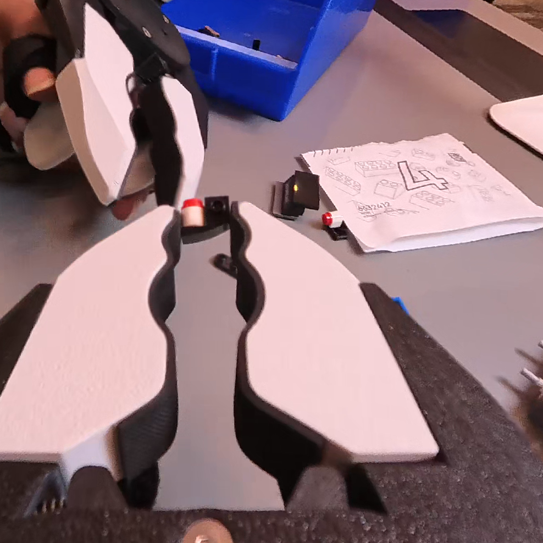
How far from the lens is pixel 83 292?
0.288ft

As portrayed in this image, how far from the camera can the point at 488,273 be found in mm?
276

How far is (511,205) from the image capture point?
31.2 cm

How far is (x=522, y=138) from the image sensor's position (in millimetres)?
384

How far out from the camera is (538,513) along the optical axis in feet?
0.213

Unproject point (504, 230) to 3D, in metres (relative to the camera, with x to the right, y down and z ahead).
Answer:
(0.140, -0.029, 0.298)

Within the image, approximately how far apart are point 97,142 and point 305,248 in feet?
0.294

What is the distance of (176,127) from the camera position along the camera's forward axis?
192 mm

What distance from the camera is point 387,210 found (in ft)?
0.949

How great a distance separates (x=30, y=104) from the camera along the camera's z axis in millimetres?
179

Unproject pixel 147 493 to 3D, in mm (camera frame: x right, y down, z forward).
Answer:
(-47, 79, 163)

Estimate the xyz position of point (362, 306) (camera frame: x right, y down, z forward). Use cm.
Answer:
(1.7, 0.6, 9.4)

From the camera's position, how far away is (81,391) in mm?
70
